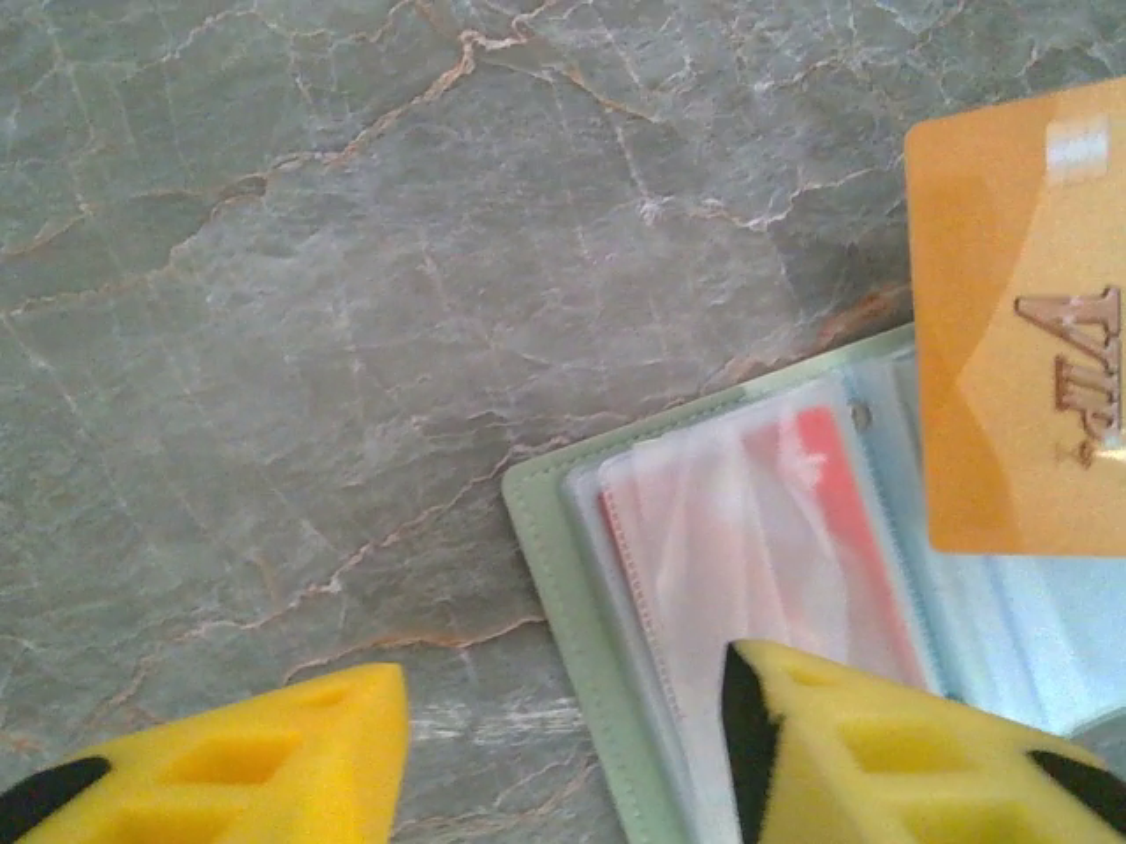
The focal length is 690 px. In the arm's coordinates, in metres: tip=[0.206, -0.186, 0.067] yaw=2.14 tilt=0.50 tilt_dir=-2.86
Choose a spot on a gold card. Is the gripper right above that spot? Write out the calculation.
Gold card: at (1014, 183)
Where the gripper would land: (525, 587)
Offset right in the picture ≈ 0.086 m
Offset up in the picture ≈ 0.077 m
Picture right, in the arm's axes = (cos(yaw), sin(yaw)) = (cos(2.14), sin(2.14)) = (-0.539, 0.842)
Picture up, in the arm's axes = (-sin(yaw), cos(yaw)) = (-0.842, -0.539)
Move = offset right × picture right + offset up × picture up = 0.086 × (-0.539, 0.842) + 0.077 × (-0.842, -0.539) = (-0.111, 0.031) m
Target = tip + move = (0.206, -0.186) + (-0.111, 0.031) = (0.095, -0.155) m
Distance to move = √((-0.111)² + 0.031²) = 0.115 m
Lined up (within 0.02 m)? 0.115 ≥ 0.02, so no
